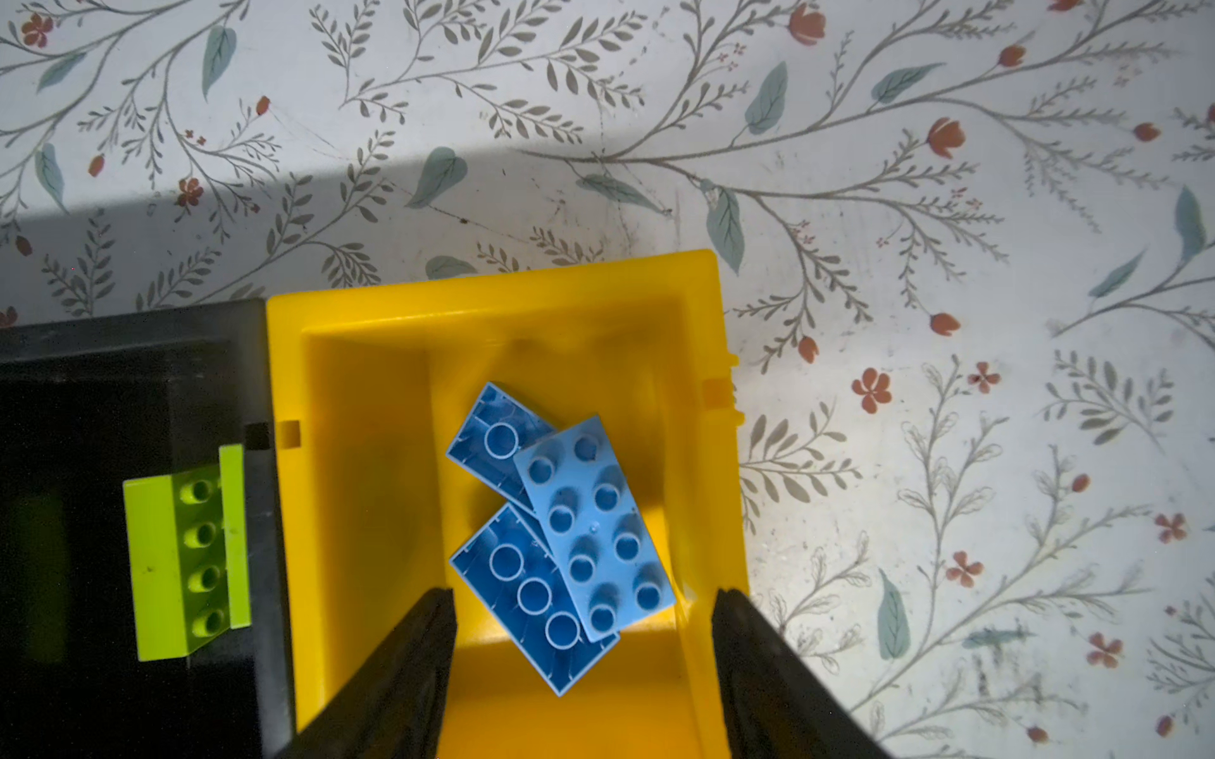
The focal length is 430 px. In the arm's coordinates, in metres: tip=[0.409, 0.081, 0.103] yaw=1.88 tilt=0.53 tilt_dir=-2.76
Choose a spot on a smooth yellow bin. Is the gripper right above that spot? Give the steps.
Smooth yellow bin: pixel (492, 296)
Going straight down, the gripper lands at: (597, 547)
Offset right in the image ≈ -0.027 m
Offset up in the image ≈ 0.071 m
Image right, in the arm's axes = (cos(yaw), sin(yaw)) = (cos(1.88), sin(1.88)) = (-0.304, 0.953)
Image up, in the arm's axes = (-sin(yaw), cos(yaw)) = (-0.953, -0.304)
Move = offset right × image right + offset up × image up = -0.027 × (-0.304, 0.953) + 0.071 × (-0.953, -0.304) = (-0.059, -0.047) m
Goal = tip + move = (0.409, 0.081) + (-0.059, -0.047) = (0.350, 0.034) m
Length of the move = √((-0.059)² + (-0.047)²) = 0.075 m
Lined up (within 0.02 m)? 0.075 ≥ 0.02, so no
